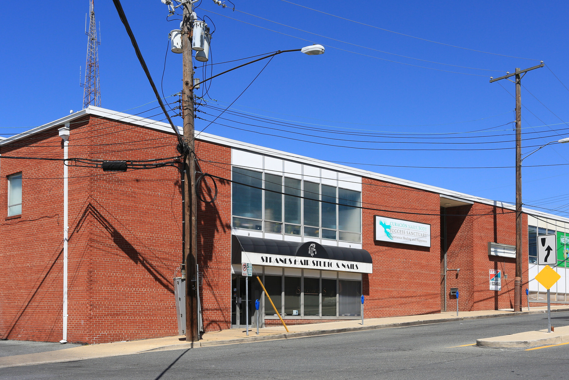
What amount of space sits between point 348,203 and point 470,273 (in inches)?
450

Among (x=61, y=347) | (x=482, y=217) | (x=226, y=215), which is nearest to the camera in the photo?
(x=61, y=347)

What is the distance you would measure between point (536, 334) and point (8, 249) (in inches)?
723

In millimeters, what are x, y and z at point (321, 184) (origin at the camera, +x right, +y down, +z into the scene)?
(1719, -252, 27376)

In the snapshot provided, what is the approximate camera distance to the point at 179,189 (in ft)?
71.0

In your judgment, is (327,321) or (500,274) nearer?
(327,321)

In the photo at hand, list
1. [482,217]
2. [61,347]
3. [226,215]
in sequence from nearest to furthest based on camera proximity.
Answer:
[61,347], [226,215], [482,217]

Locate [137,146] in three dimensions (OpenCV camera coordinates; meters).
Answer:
(-5.03, -1.48, 20.49)

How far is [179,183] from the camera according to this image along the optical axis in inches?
850

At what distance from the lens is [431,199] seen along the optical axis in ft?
109

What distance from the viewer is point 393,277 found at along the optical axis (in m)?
30.3

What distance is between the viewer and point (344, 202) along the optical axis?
1114 inches

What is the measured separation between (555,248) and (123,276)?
13191mm

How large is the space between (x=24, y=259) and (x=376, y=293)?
1604 cm

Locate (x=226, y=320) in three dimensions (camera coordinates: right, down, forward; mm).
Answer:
(-2222, 4968, 22661)

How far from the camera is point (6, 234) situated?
74.0 feet

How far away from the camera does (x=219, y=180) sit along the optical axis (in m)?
23.0

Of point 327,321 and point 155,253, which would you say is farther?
point 327,321

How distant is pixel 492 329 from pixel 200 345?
32.4 ft

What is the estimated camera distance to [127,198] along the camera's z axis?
784 inches

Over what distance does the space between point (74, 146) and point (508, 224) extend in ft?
93.1

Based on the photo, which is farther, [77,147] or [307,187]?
[307,187]

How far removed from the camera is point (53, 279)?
20204 millimetres
